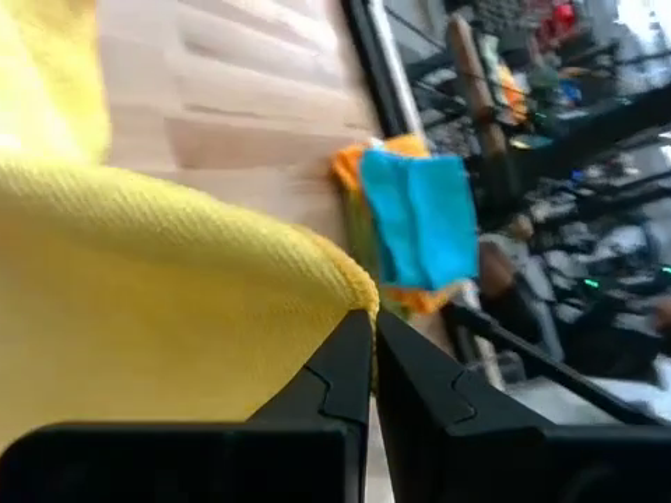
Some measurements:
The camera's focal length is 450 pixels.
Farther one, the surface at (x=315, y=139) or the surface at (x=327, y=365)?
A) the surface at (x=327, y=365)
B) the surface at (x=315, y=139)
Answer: B)
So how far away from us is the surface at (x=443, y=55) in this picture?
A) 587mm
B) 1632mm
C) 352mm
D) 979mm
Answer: B)
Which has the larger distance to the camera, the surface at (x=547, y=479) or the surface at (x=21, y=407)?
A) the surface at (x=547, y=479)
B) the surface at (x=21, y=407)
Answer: B)
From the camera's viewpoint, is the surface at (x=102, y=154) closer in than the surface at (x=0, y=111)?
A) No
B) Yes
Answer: A)
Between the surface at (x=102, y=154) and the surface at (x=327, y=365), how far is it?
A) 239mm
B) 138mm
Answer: A)
